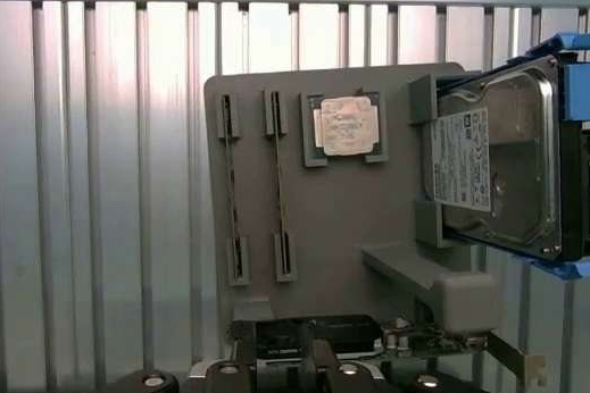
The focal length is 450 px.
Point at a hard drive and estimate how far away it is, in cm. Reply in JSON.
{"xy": [508, 169], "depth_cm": 24.2}
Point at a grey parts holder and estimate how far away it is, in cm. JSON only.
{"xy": [296, 220], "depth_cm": 35.3}
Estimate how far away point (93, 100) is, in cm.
35.1
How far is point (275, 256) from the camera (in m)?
0.341
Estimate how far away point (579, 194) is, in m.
0.213
